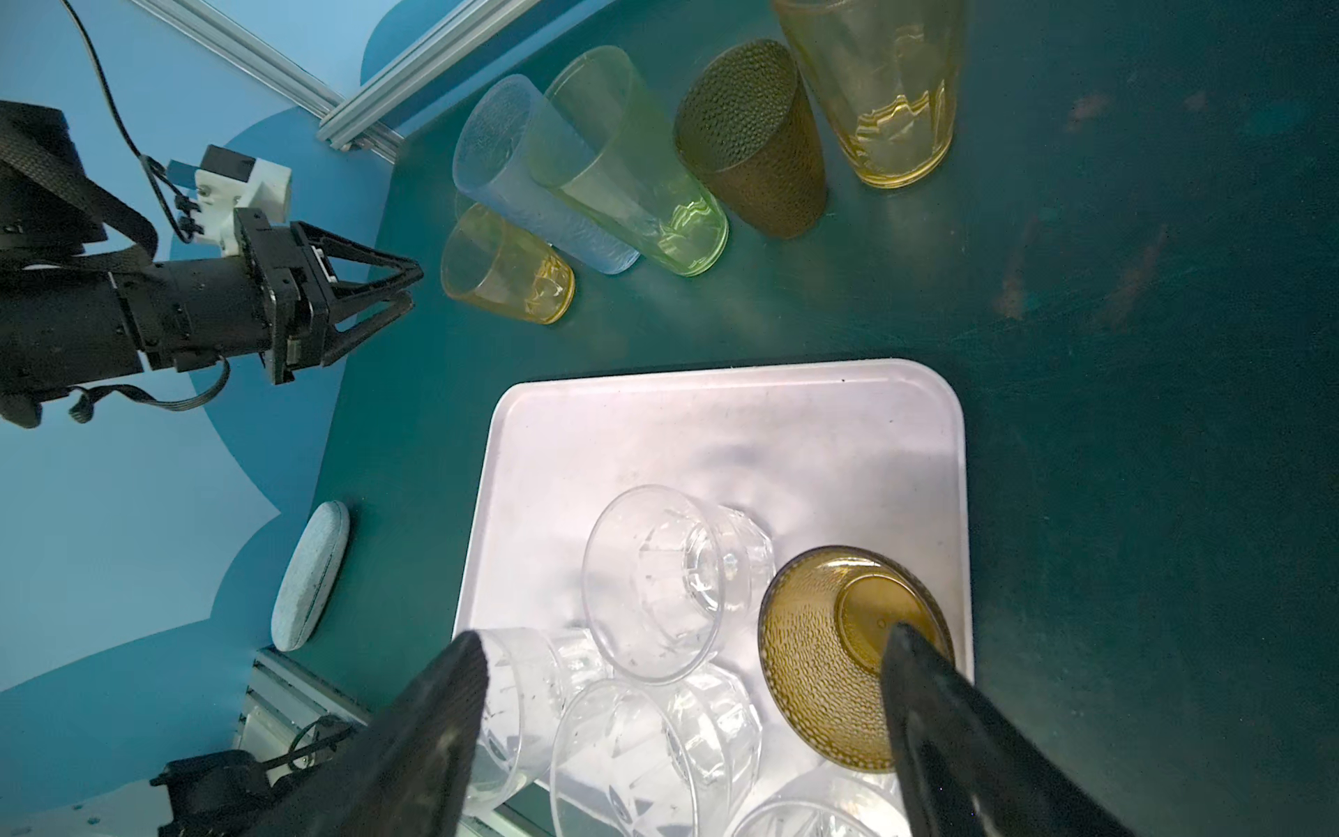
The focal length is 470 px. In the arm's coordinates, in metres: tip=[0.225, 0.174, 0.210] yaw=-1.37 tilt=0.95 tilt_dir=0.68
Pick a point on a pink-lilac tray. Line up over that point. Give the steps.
Pink-lilac tray: pixel (652, 434)
Spot straight below the gripper: (869, 594)
Offset right in the image ≈ -0.141 m
Offset up in the image ≈ 0.102 m
Image right, in the arm's axes = (cos(yaw), sin(yaw)) = (cos(-1.37), sin(-1.37)) = (0.199, -0.980)
Image up, in the arm's axes = (-sin(yaw), cos(yaw)) = (0.980, 0.199)
Move = offset right × image right + offset up × image up = -0.141 × (0.199, -0.980) + 0.102 × (0.980, 0.199) = (0.072, 0.158) m
Goal = tip + move = (0.225, 0.174) + (0.072, 0.158) = (0.297, 0.332) m
Length of the move = √(0.072² + 0.158²) = 0.174 m
Already lined up (within 0.02 m)? 0.174 ≥ 0.02, so no
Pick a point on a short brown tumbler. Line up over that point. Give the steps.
Short brown tumbler: pixel (833, 652)
Spot straight below the gripper: (869, 594)
Offset right in the image ≈ -0.019 m
Offset up in the image ≈ -0.025 m
Image right, in the arm's axes = (cos(yaw), sin(yaw)) = (cos(-1.37), sin(-1.37)) = (0.199, -0.980)
Image up, in the arm's axes = (-sin(yaw), cos(yaw)) = (0.980, 0.199)
Move = offset right × image right + offset up × image up = -0.019 × (0.199, -0.980) + (-0.025) × (0.980, 0.199) = (-0.028, 0.014) m
Goal = tip + move = (0.225, 0.174) + (-0.028, 0.014) = (0.197, 0.188) m
Length of the move = √((-0.028)² + 0.014²) = 0.031 m
Already lined up (within 0.02 m)? 0.031 ≥ 0.02, so no
